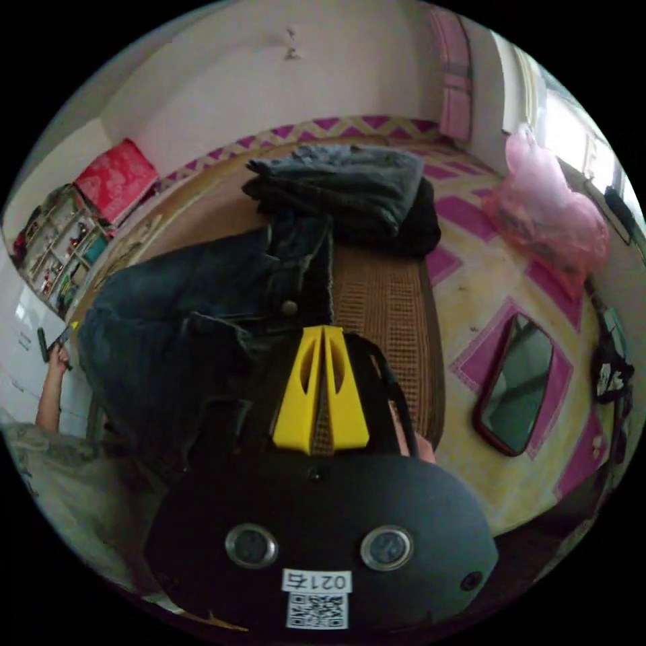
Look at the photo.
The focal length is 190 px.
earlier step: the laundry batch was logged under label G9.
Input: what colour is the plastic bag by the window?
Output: pink
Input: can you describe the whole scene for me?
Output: a black gripper with yellow fingers is held over dark blue jeans lying on a brown woven surface, with a stack of folded clothes just behind. to the right, a phone and a pink plastic bag sit on a patterned cover near a window. on the left there's a shelf full of small items and a hand holding another tool with a yellow tip.
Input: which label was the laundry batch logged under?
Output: the laundry batch was logged under label G9.
Input: Which object, the metal button at (290, 307) or the point at (449, 248), has more distance to the camera?
Output: the point at (449, 248)
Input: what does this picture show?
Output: a fisheye view of a gripper with yellow jaws over a pair of dark jeans, with folded clothes and a phone nearby.
